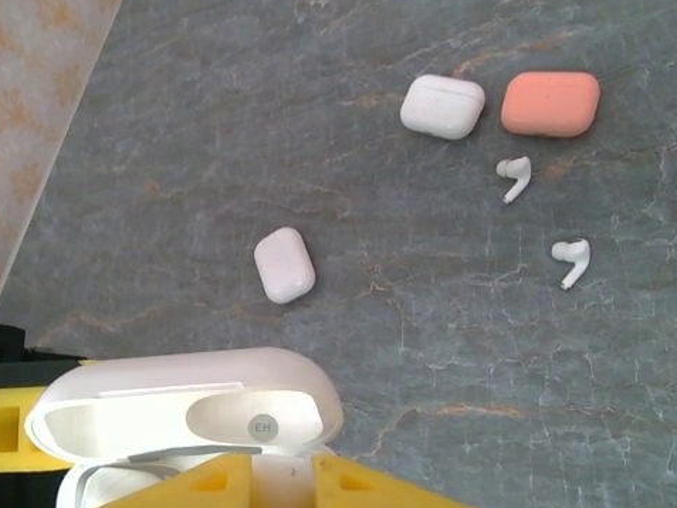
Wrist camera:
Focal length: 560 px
From the tips of the fingers, how far forward along the approach axis is the small white case at (284, 264)?
(A) 48.0 centimeters
(B) 33.5 centimeters

(B) 33.5 centimeters

left/right distance from the fingertips to the small white case at (284, 264)

0.1 centimeters left

